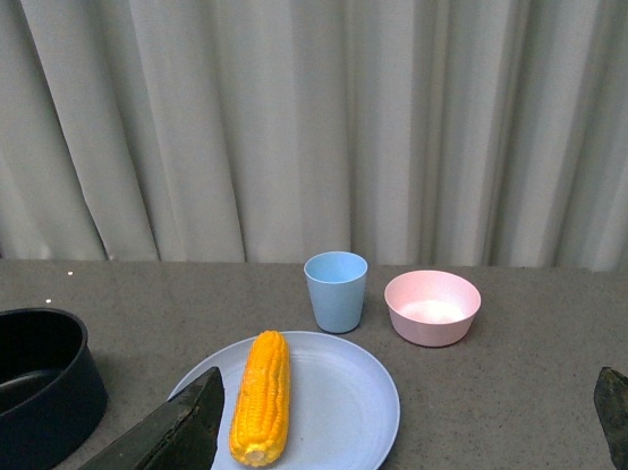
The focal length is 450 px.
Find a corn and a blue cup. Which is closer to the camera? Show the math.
Corn: at (261, 421), depth ≈ 38.3 cm
Blue cup: at (336, 272), depth ≈ 58.8 cm
Comparison: 38.3 < 58.8
Closer to the camera: corn
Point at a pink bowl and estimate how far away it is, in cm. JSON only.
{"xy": [434, 305], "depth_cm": 61.3}
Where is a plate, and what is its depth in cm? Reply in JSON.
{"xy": [346, 404], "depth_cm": 45.9}
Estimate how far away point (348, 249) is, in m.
0.734
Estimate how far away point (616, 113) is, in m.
0.624
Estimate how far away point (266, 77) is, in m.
0.588
